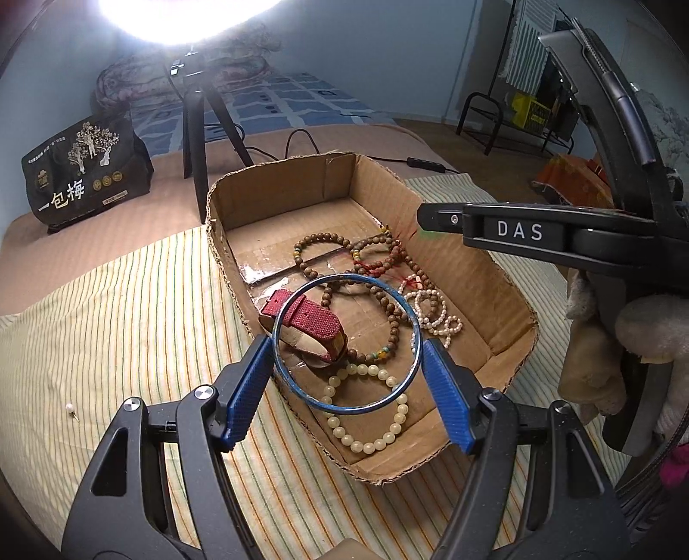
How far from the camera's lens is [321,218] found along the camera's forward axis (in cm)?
27.9

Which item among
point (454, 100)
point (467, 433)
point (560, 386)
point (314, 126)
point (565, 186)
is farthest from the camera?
point (454, 100)

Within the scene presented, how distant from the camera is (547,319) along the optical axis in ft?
0.777

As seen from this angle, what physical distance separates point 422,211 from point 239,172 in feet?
0.551

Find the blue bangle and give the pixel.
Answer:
[347, 344]

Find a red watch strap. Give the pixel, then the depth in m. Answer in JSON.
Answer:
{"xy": [308, 317], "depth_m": 0.139}

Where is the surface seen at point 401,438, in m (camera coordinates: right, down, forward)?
(0.037, 0.108, 0.145)

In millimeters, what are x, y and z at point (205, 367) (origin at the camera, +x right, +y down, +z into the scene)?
(-104, 71, 169)

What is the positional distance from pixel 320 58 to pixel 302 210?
1460 millimetres

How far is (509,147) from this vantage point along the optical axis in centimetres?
174.5

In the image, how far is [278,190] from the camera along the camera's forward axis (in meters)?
0.259

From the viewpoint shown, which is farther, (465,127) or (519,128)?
(465,127)

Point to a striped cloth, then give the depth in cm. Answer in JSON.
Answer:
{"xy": [129, 302], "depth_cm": 18.8}

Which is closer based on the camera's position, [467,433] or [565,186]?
[467,433]

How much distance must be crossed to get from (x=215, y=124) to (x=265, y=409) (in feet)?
2.078

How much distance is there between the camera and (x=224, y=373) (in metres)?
0.084

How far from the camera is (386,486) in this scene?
0.428ft

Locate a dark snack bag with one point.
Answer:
(82, 172)

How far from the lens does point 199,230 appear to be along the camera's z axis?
256 mm

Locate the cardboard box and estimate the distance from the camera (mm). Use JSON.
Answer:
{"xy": [276, 189], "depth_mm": 257}

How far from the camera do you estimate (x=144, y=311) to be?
188 mm

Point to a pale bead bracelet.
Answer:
(379, 431)

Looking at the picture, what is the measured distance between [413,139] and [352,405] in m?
0.544
